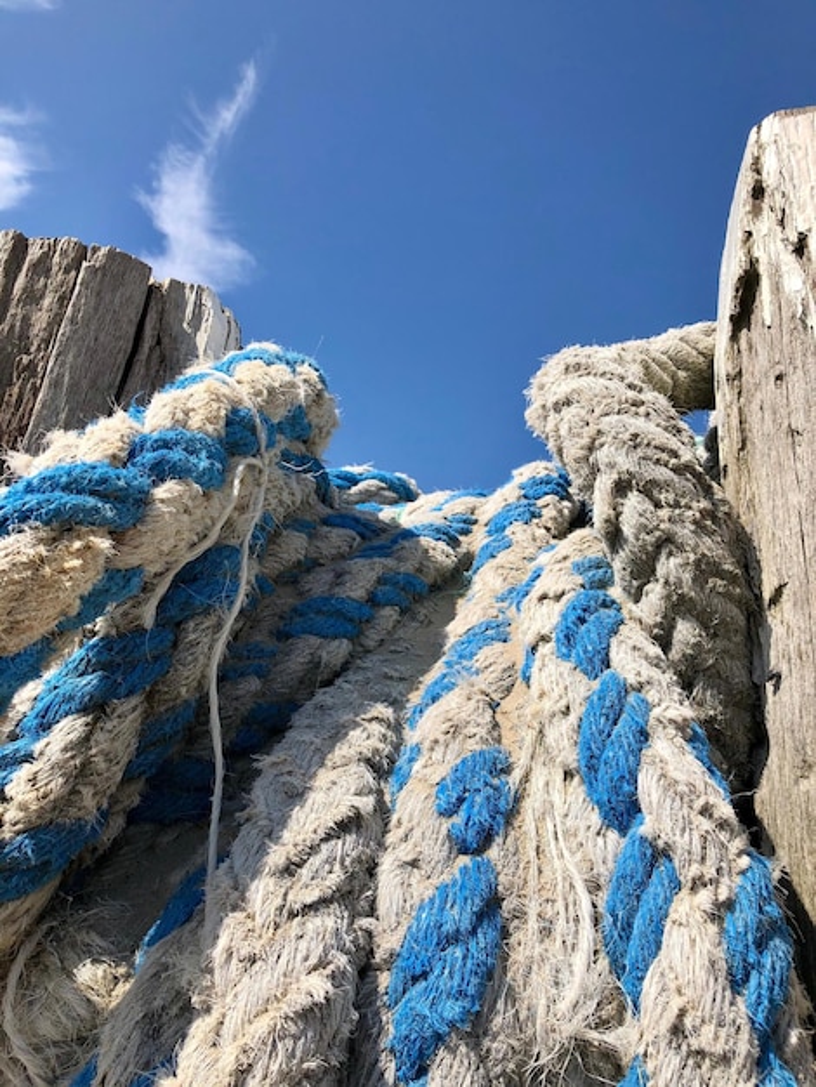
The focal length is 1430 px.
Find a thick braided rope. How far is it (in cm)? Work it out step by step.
Location: (287, 895)
Opposite edges: (209, 1082), (448, 540)
Size in the image = √((448 - 209)² + (1082 - 540)²) = 592 px
True size ≈ 32.0 cm
Distance from the camera = focal length · true size / size in the image = 1430 · 32.0 / 592 = 77.3 cm
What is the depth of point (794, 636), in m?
0.849
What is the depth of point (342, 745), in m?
0.903
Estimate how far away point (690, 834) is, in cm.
76.8
